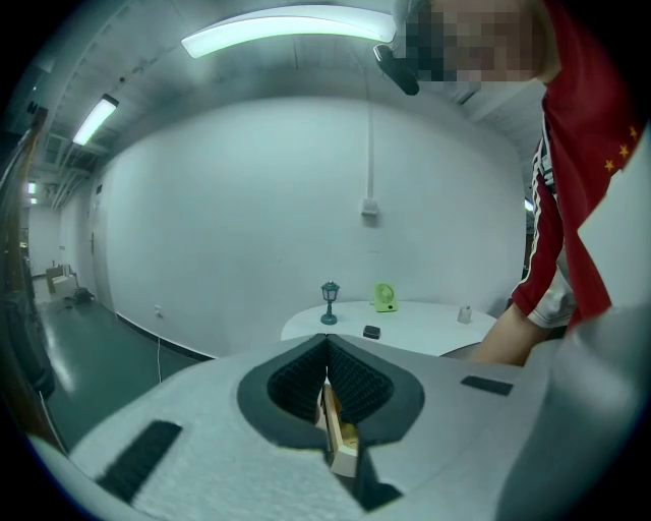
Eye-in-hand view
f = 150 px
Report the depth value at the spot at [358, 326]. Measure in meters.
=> approx. 0.641m
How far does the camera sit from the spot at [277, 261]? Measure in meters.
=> approx. 0.921m
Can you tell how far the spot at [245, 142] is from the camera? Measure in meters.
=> approx. 0.835m
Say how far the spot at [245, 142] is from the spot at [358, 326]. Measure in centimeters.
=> approx. 131.6cm
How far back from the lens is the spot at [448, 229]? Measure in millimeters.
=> approx. 923mm
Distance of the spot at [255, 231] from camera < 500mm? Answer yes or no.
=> no
